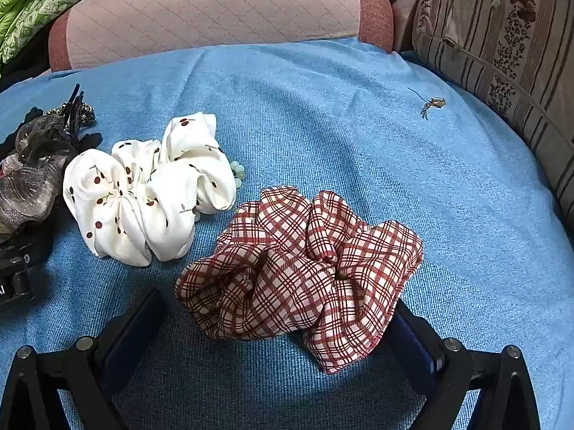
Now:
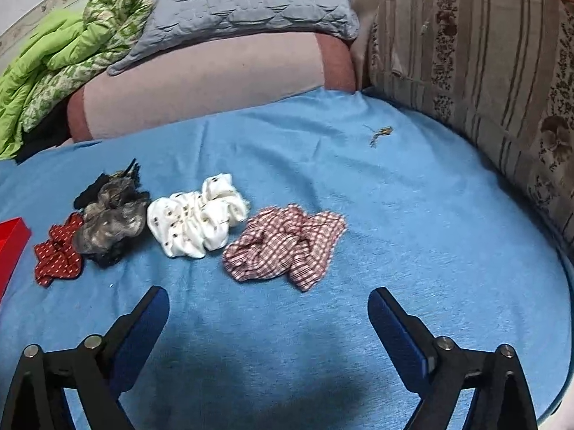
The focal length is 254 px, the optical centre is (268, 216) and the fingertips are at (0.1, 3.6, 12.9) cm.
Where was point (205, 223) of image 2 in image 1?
[151, 210]
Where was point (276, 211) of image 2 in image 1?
[295, 203]
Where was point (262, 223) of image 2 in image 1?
[264, 224]
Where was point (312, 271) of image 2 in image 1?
[354, 349]
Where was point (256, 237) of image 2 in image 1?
[248, 261]
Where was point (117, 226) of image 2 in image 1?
[14, 201]
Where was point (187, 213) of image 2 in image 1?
[132, 179]
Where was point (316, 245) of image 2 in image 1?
[371, 298]
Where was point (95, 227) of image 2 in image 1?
out of view
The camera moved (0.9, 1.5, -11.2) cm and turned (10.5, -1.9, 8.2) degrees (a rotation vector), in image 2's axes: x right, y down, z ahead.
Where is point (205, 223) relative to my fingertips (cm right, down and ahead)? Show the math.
Match in image 1: (151, 210)
Lens distortion: small
With the camera's turn undone = (151, 210) rotated by (-10.5, 1.9, -8.2) degrees = (163, 273)
Parallax in y = 273 - 223 = 50 px
Pixels from centre = 273 - 216 = 57 px
Depth = (focal length · move down - pixels from centre · move ahead) / parallax = (254 · 1.5 - 57 · (-11.2)) / 50 = (381 - (-638.4)) / 50 = 1019.4 / 50 = 20.4 cm
Right of the camera = (x - centre x) · depth / focal length = (205 - 268) · 20.4 / 254 = -5.1 cm
Down from the camera = (y - centre y) · depth / focal length = (223 - 216) · 20.4 / 254 = 0.6 cm
Offset = (right, down, depth) - fingertips = (-5.1, 0.6, 20.4) - (0.1, 3.6, 12.9) = (-5.2, -3.0, 7.5) cm
Would the fingertips close on that exact spot? no
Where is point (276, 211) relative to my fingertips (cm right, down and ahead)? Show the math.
Match in image 1: (295, 203)
Lens distortion: small
With the camera's turn undone = (295, 203) rotated by (-10.5, 1.9, -8.2) degrees = (305, 245)
Parallax in y = 245 - 211 = 34 px
Pixels from centre = 245 - 216 = 29 px
Depth = (focal length · move down - pixels from centre · move ahead) / parallax = (254 · 1.5 - 29 · (-11.2)) / 34 = (381 - (-324.8)) / 34 = 705.8 / 34 = 20.8 cm
Right of the camera = (x - centre x) · depth / focal length = (276 - 268) · 20.8 / 254 = 0.7 cm
Down from the camera = (y - centre y) · depth / focal length = (211 - 216) · 20.8 / 254 = -0.4 cm
Offset = (right, down, depth) - fingertips = (0.7, -0.4, 20.8) - (0.1, 3.6, 12.9) = (0.6, -4.0, 7.9) cm
Would the fingertips close on that exact spot? no
